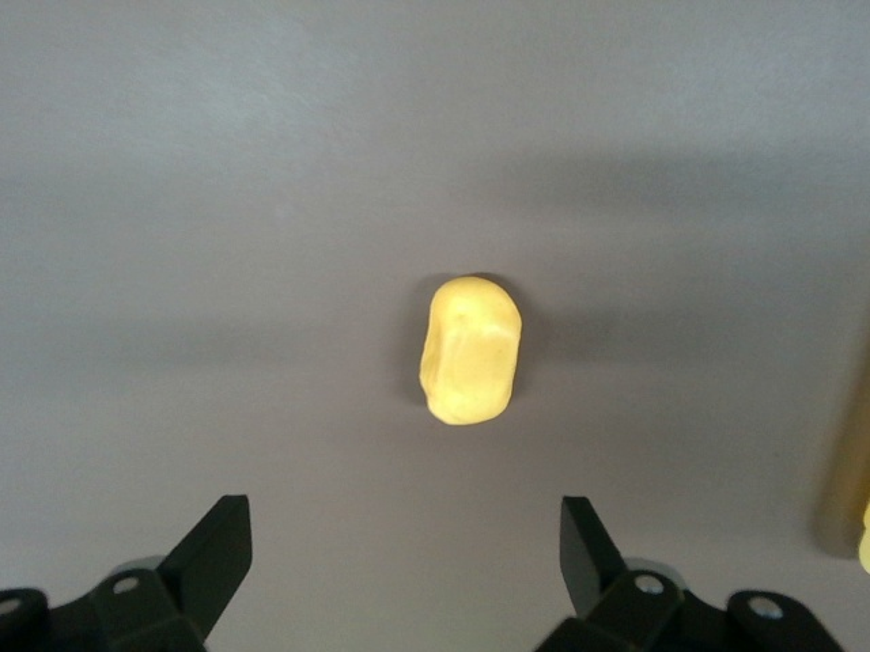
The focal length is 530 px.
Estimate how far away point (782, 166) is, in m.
0.293
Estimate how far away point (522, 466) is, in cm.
36.6
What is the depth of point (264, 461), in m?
0.373
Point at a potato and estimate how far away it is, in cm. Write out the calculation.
Location: (472, 351)
Endpoints: (458, 424), (483, 279)
Size in pixels = √((483 − 458)² + (424 − 279)²) = 147 px
Actual size ≈ 8.7 cm
Depth = focal length × actual size / size in pixels = 530 × 8.7 / 147 = 31.4 cm
